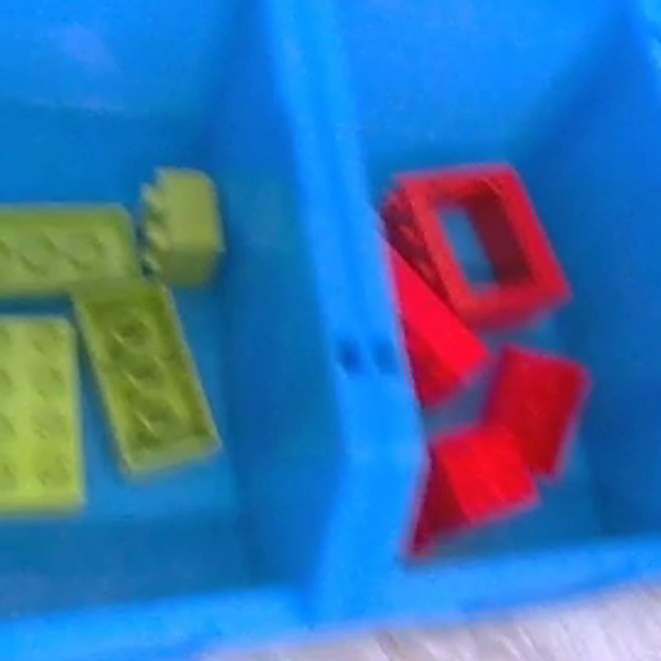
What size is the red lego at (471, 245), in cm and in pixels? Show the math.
Real size ≈ 7.2 cm
Endpoints: (437, 170), (509, 326)
Apparent size = √((509 - 437)² + (326 - 170)²) = 172 px
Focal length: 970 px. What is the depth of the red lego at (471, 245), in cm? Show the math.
Distance from the camera = focal length × real size / apparent size = 970 × 7.2 / 172 = 40.6 cm
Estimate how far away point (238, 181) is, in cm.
33.7
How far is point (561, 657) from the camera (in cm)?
38.8
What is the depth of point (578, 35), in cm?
40.0
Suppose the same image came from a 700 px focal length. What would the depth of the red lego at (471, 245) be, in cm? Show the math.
Distance from the camera = focal length × real size / apparent size = 700 × 7.2 / 172 = 29.3 cm
